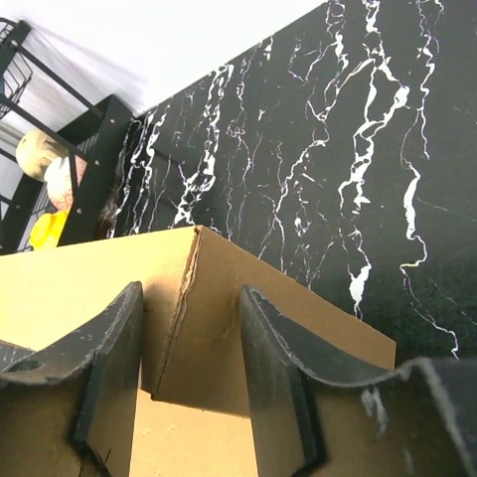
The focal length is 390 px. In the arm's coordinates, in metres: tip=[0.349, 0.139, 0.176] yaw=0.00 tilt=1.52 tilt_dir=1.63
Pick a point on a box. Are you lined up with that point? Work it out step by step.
Box: pixel (74, 278)
Spot straight below the gripper: (193, 293)
Error right in the picture ≈ -0.065 m
Error up in the picture ≈ 0.026 m
Picture right, in the arm's axes = (cos(yaw), sin(yaw)) = (cos(0.00), sin(0.00)) = (1.000, 0.000)
Picture up, in the arm's axes = (-sin(yaw), cos(yaw)) = (0.000, 1.000)
Move = error right × picture right + error up × picture up = -0.065 × (1.000, 0.000) + 0.026 × (0.000, 1.000) = (-0.065, 0.026) m
New position = tip + move = (0.349, 0.139) + (-0.065, 0.026) = (0.284, 0.165) m
Length of the move = √((-0.065)² + 0.026²) = 0.070 m
Lined up (within 0.02 m)? 0.070 ≥ 0.02, so no
